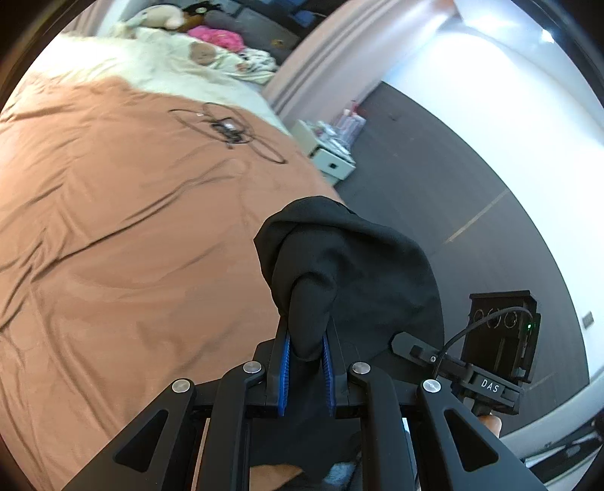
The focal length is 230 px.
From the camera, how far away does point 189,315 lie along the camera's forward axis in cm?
27.1

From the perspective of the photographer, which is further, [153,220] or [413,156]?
[413,156]

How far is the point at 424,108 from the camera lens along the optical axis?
1.189 meters

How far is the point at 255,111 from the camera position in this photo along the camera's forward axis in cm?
87.7

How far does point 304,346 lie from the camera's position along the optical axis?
97mm

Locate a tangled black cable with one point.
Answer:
(226, 130)

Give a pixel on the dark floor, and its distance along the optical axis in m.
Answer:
(435, 188), 1.228 m

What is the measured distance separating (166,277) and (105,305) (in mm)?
101

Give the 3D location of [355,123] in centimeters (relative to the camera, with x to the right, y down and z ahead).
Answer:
(39.0, -101.5, 146.6)

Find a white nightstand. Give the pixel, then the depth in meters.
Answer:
(332,158), 1.446 meters

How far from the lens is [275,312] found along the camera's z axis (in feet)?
1.216

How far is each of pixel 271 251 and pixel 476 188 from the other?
4.752 ft

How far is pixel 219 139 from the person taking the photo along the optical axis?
0.548 m

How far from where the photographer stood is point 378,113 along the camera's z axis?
1.427 metres

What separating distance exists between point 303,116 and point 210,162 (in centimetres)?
125.2

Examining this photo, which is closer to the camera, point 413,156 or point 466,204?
point 466,204

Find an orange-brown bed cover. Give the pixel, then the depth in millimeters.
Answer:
(113, 227), 262 millimeters

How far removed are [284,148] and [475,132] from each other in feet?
4.028

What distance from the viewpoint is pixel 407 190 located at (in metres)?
1.354

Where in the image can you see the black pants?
(340, 263)

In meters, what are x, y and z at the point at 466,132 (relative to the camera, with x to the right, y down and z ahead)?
(1.030, -0.810, 1.024)

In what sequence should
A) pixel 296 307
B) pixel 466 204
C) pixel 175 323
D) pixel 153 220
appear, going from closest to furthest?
pixel 296 307 → pixel 175 323 → pixel 153 220 → pixel 466 204
